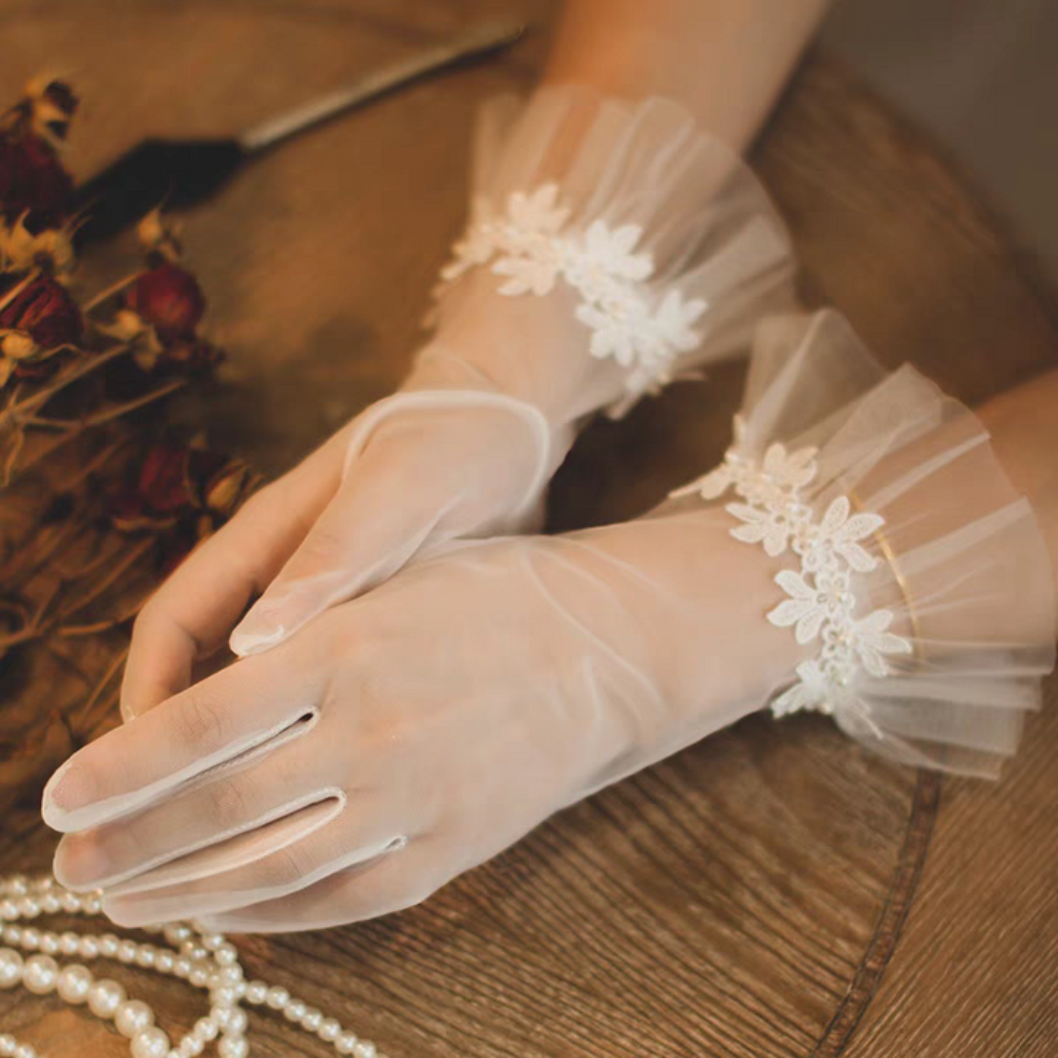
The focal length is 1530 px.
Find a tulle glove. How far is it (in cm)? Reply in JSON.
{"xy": [588, 659], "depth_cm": 37.5}
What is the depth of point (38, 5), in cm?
49.8
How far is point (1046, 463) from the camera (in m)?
0.402
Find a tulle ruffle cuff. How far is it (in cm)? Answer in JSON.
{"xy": [888, 550], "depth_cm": 38.8}
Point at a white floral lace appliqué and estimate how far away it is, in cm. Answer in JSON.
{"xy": [816, 575], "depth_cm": 38.7}
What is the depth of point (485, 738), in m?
0.362
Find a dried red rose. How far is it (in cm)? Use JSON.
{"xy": [181, 487], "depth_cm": 38.3}
